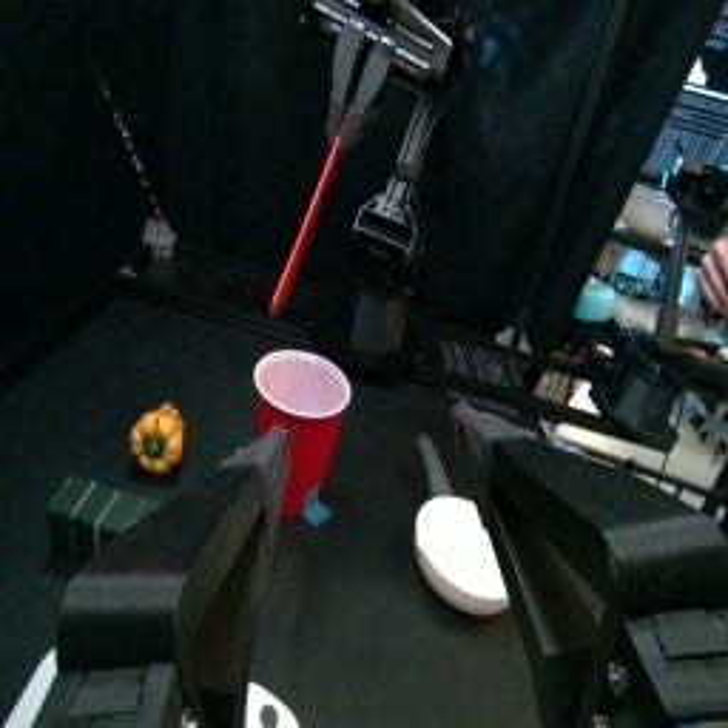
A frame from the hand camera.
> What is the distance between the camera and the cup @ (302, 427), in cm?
42.9 cm
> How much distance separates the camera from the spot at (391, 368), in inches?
29.1 in
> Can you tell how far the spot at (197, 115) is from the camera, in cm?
84.2 cm
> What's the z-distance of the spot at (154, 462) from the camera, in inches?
18.5 in
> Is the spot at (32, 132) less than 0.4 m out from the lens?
No
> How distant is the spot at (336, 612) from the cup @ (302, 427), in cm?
13.2 cm
